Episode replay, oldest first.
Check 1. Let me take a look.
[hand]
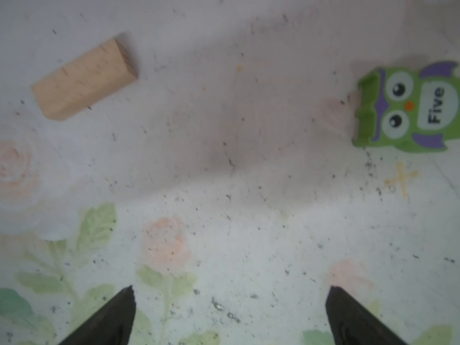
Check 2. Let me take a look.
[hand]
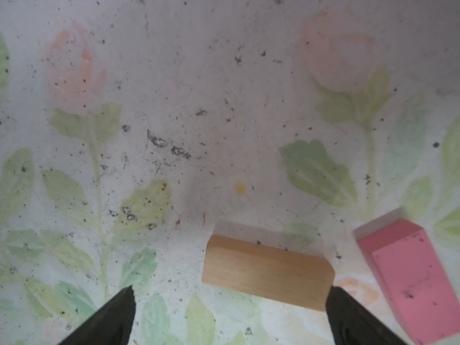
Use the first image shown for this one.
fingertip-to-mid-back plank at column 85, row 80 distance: 7 in
